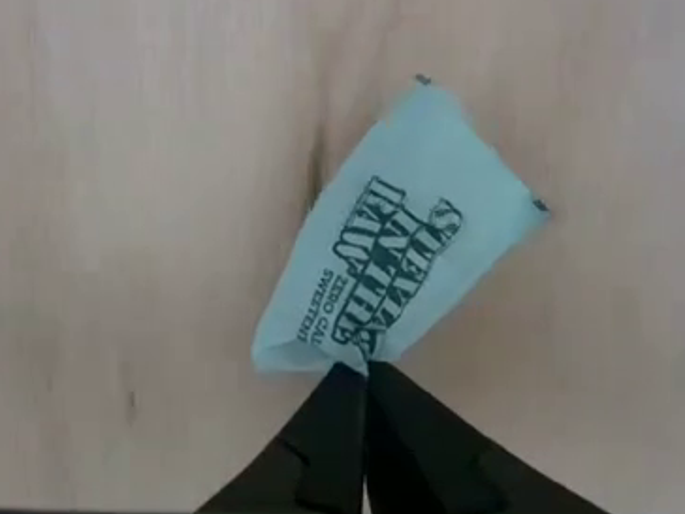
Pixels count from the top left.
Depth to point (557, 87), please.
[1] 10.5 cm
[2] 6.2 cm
1
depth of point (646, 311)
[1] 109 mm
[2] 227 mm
1
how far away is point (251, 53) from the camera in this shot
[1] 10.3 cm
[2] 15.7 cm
1
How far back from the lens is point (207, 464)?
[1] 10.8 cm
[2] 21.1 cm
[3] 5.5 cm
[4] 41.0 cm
1
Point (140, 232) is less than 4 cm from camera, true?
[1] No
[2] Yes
1
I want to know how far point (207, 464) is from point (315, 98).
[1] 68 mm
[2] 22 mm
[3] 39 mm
1
